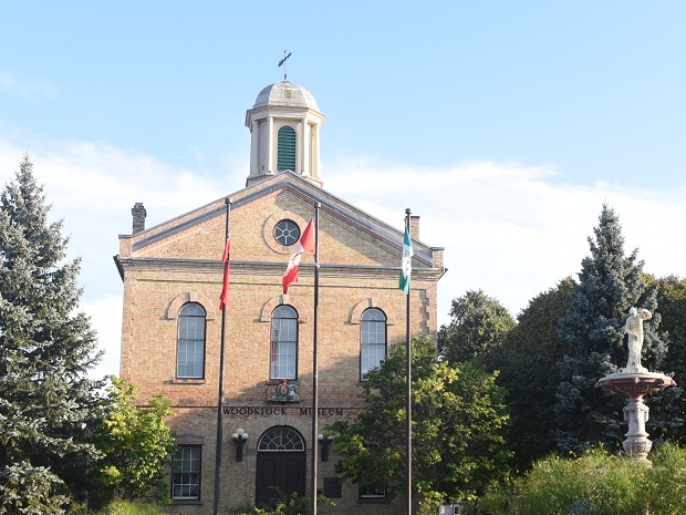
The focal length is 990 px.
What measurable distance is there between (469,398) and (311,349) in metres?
6.40

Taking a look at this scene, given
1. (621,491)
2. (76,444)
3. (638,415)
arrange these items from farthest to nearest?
(76,444) > (638,415) > (621,491)

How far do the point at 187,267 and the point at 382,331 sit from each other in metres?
7.06

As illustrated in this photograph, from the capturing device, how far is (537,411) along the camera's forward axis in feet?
117

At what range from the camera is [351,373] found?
34815 millimetres

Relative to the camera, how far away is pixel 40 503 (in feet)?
96.8

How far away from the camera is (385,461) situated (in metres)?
30.3

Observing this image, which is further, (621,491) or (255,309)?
(255,309)

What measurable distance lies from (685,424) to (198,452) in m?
17.3

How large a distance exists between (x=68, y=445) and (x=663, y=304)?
73.7 feet

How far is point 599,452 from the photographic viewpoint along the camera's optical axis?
10.4 meters

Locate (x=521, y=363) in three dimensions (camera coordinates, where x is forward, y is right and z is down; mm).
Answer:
(37333, 6801, 4059)

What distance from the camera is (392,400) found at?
31146 mm

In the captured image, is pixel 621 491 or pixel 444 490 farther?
pixel 444 490

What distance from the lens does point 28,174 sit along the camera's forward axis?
33.0 meters

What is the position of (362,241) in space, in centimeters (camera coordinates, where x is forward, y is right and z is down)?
(3566, 71, -54)

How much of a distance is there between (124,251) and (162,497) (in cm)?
853

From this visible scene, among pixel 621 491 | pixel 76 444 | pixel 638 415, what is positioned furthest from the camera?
pixel 76 444

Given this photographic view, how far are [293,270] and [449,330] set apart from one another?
31.3 metres

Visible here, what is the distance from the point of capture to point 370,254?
117ft

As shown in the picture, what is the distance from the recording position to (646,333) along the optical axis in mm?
33926

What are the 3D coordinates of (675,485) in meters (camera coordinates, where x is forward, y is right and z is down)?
(8.51, 2.95, 2.03)

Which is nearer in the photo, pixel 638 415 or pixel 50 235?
pixel 638 415
